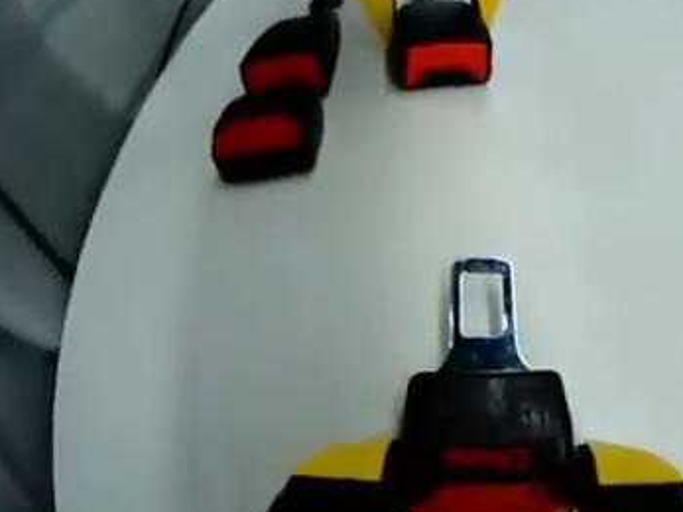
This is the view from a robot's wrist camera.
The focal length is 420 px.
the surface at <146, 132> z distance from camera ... 26.1 centimeters
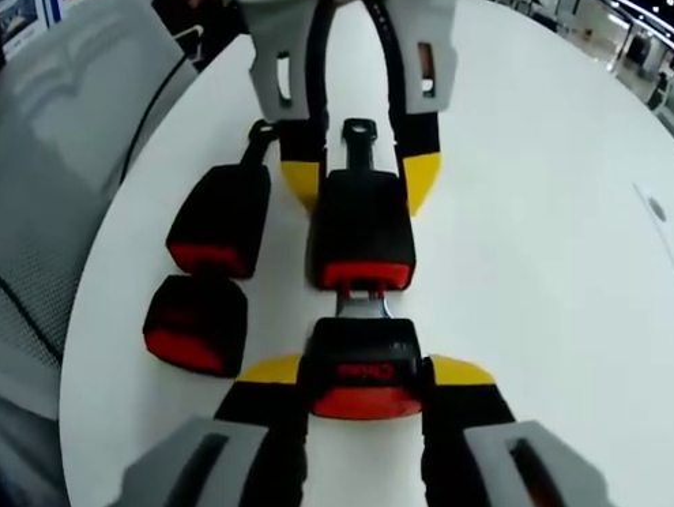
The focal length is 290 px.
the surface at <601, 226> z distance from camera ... 17.9 centimeters
